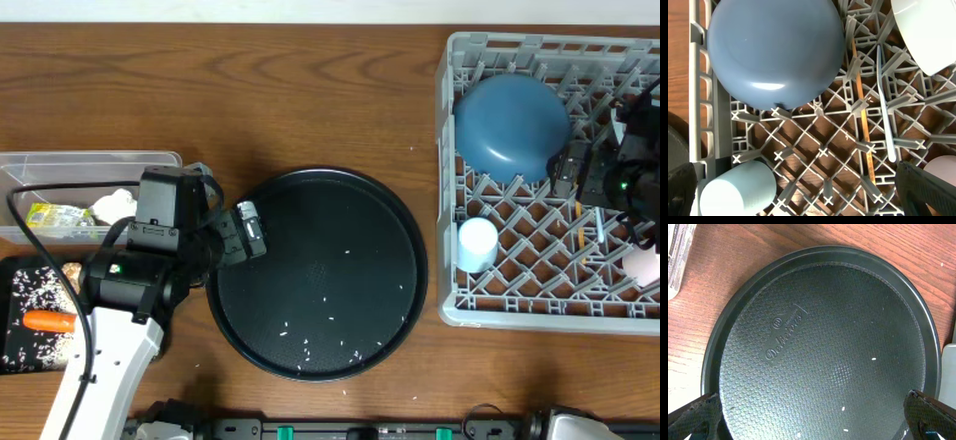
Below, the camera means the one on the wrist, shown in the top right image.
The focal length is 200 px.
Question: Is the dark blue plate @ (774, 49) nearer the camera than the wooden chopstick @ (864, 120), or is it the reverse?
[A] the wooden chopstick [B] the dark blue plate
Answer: B

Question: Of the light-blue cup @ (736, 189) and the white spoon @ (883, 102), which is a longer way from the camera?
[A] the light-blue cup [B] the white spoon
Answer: B

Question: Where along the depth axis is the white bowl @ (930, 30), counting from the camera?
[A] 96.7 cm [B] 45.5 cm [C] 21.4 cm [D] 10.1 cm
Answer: C

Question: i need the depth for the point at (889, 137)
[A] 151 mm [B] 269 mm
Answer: B

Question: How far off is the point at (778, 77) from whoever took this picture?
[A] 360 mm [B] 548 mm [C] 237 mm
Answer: C

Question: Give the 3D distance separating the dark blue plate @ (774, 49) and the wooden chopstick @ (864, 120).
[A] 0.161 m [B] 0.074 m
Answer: A

